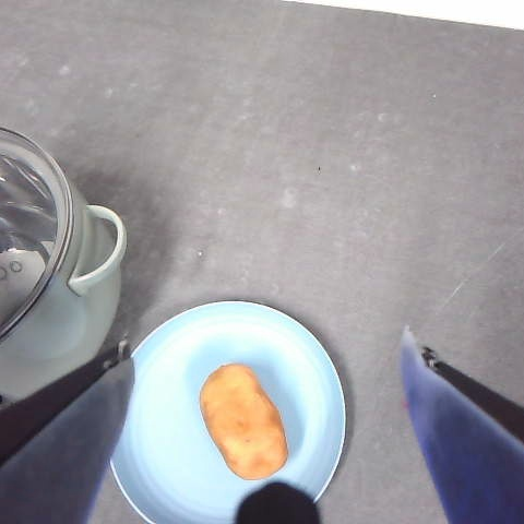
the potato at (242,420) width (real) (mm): 54
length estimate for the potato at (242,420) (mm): 91
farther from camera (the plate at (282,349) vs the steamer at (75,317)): plate
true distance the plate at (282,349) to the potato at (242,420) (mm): 93
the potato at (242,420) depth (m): 0.38
